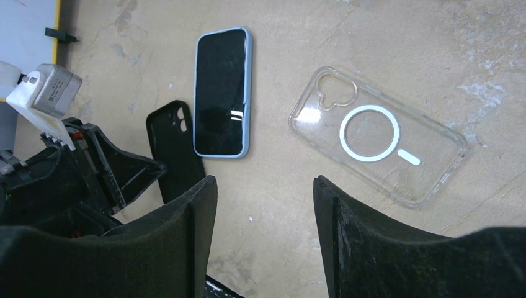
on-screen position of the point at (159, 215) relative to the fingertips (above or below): below
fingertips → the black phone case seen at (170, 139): 25.8 cm
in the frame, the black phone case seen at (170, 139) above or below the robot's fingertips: above
